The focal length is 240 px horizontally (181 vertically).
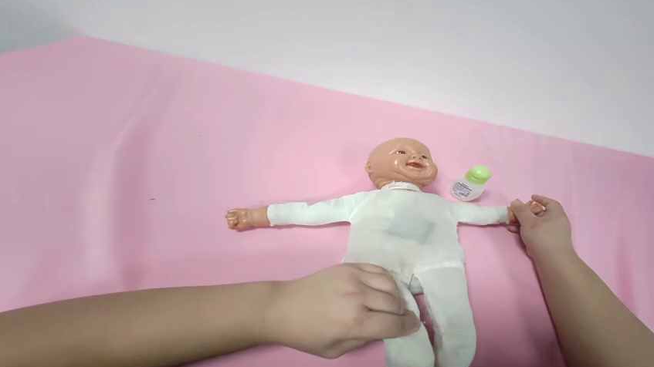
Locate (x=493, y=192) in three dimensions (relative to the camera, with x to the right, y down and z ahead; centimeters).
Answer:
(35.4, 2.1, 44.9)

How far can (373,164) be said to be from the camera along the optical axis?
0.396 m

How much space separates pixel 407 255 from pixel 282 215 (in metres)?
0.194

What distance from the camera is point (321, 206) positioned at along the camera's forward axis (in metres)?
0.381

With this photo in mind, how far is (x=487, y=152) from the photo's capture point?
1.816 ft

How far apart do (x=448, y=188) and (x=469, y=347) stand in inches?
13.30

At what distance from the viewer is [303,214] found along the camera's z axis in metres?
0.377

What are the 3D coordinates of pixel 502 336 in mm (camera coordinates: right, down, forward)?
(219, 261, 240)

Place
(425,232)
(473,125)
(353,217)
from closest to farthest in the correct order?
(425,232), (353,217), (473,125)

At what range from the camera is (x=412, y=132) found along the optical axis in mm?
607

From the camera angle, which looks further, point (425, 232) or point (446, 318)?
point (425, 232)

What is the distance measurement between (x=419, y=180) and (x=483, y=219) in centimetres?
15.3

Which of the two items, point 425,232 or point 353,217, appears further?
point 353,217

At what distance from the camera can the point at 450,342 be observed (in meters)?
0.207

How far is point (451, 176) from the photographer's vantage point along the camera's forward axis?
1.584 ft

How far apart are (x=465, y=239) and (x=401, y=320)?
0.759 feet

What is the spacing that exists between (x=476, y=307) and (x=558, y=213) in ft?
0.770

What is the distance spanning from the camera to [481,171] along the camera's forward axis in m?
0.366

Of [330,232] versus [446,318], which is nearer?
[446,318]

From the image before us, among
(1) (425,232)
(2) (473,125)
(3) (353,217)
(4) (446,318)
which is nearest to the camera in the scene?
(4) (446,318)

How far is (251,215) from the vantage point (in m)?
0.386

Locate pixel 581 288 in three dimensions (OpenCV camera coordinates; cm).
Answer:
(32.6, 18.0, 22.1)

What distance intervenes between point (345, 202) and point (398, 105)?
1.672 feet
